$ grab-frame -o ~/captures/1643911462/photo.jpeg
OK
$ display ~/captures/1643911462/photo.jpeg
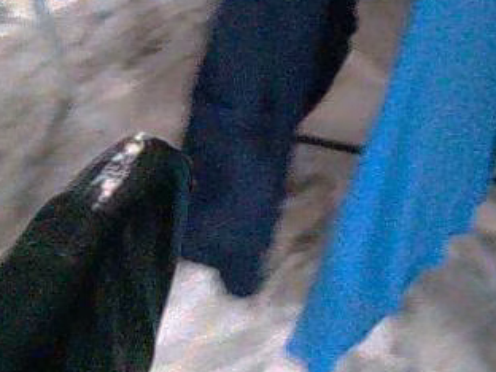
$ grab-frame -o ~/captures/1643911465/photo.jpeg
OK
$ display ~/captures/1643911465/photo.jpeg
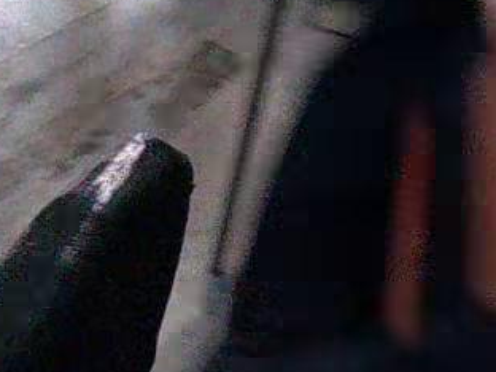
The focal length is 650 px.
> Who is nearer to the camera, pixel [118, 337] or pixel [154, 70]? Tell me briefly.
Closer: pixel [118, 337]
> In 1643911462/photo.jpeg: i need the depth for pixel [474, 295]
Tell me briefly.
Around 1016 mm.
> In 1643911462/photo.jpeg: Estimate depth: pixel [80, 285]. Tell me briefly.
Its depth is about 68 mm.
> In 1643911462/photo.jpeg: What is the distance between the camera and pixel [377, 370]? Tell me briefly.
Somewhere near 926 mm.
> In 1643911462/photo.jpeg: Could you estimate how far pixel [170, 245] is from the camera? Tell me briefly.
Estimated at 94 mm.
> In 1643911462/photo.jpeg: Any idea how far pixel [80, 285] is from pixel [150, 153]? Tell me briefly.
28 mm
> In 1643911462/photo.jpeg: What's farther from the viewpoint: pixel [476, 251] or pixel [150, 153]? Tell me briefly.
It's pixel [476, 251].
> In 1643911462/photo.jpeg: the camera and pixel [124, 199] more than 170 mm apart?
No
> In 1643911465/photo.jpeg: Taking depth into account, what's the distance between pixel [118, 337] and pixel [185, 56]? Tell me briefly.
They're about 1152 mm apart.
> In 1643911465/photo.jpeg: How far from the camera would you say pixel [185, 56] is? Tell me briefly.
Roughly 1197 mm from the viewpoint.
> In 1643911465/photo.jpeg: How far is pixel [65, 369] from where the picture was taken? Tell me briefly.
I'd estimate 66 mm.
